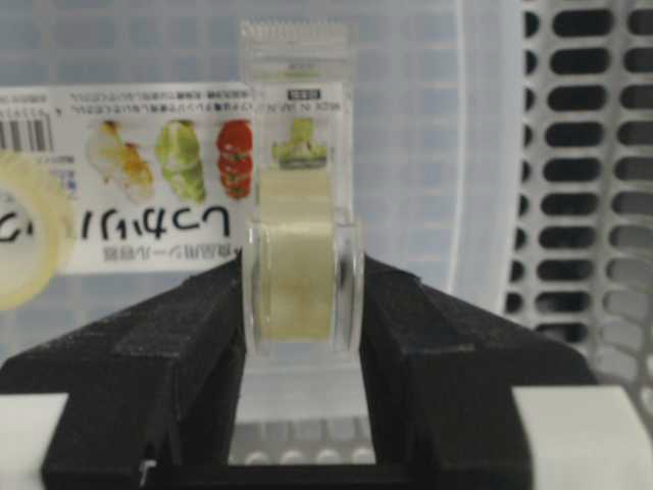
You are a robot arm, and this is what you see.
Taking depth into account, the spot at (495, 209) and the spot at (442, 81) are 8 centimeters apart.
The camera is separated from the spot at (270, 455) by 29 centimeters.
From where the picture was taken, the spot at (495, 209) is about 19 centimeters away.
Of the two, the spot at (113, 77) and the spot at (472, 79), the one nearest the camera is the spot at (472, 79).
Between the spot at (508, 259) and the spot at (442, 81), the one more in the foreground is the spot at (508, 259).
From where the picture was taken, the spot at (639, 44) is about 26 centimeters away.
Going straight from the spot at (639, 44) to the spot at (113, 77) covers 21 centimeters.
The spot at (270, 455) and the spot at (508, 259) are 15 centimeters apart.
